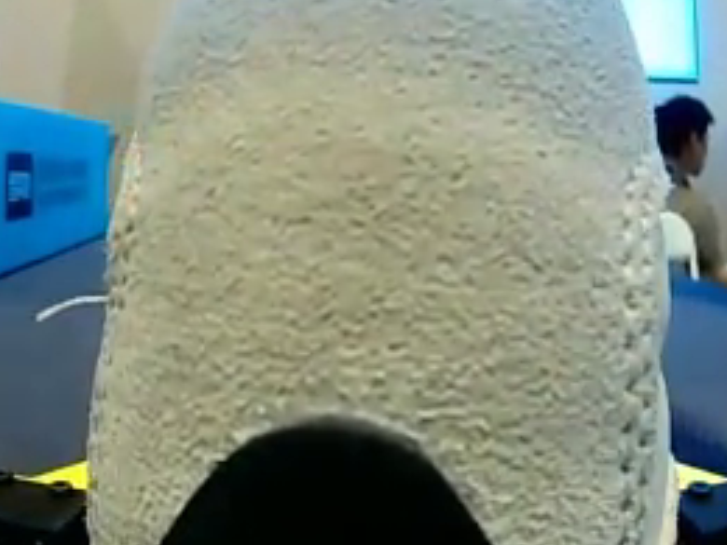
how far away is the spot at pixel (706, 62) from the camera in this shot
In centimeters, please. 207.6
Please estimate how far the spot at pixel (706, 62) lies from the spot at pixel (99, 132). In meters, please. 2.378
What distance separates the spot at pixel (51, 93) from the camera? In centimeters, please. 236.3
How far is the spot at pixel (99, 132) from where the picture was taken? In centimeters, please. 64.2
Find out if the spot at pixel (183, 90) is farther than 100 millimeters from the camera no
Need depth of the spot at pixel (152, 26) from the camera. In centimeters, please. 234.2
